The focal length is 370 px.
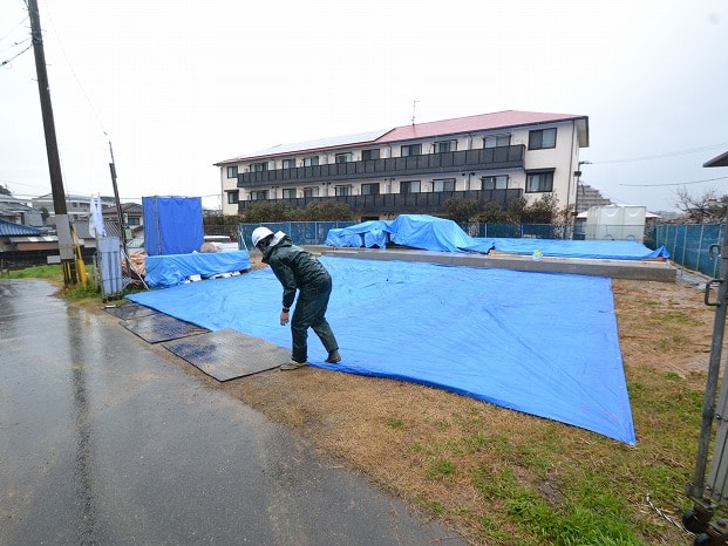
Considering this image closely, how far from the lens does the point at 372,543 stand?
1.94 metres

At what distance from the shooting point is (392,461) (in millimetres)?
2599

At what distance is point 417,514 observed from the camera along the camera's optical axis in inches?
84.0

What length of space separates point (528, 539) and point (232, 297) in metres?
7.05

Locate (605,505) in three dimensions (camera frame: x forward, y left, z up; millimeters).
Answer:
(2152, -1361, -1314)

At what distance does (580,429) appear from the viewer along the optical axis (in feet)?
9.66

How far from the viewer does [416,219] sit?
15283 millimetres

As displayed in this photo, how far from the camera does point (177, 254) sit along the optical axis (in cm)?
1016

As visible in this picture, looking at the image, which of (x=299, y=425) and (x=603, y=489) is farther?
(x=299, y=425)

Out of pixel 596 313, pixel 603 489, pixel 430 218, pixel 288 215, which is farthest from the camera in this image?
pixel 288 215

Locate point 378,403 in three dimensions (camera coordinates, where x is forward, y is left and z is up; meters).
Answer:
(3.40, -0.12, -1.19)

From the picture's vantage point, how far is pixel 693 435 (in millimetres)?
2841

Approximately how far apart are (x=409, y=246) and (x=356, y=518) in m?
13.5

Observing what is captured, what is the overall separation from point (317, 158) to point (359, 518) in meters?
30.4

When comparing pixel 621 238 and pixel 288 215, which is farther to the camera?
pixel 288 215

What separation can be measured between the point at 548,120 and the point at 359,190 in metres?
13.0

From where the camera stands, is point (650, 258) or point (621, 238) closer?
point (650, 258)

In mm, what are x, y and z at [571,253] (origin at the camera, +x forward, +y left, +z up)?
(11978, -6529, 621)

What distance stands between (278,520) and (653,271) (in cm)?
1061

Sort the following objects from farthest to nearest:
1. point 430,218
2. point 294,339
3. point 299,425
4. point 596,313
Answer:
point 430,218 > point 596,313 > point 294,339 > point 299,425

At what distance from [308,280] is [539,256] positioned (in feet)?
30.9

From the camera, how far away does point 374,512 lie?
7.05 feet

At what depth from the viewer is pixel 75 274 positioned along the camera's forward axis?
9.95 meters
